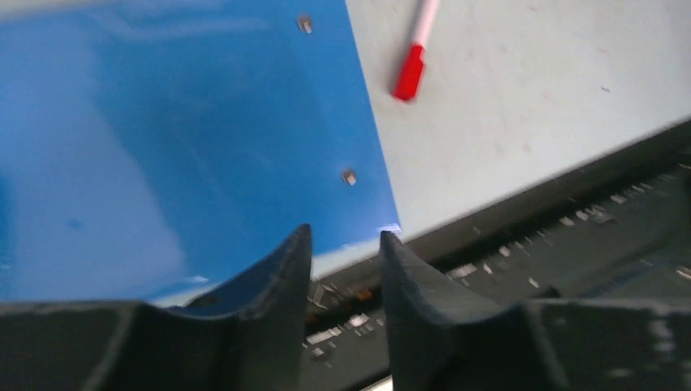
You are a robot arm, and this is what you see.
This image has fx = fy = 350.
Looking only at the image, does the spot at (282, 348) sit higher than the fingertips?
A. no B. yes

A.

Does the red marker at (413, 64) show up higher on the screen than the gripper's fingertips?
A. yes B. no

A.

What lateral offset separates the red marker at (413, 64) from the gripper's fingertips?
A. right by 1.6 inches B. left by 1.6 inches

A.

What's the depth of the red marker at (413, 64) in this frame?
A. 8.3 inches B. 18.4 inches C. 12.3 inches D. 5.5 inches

A.

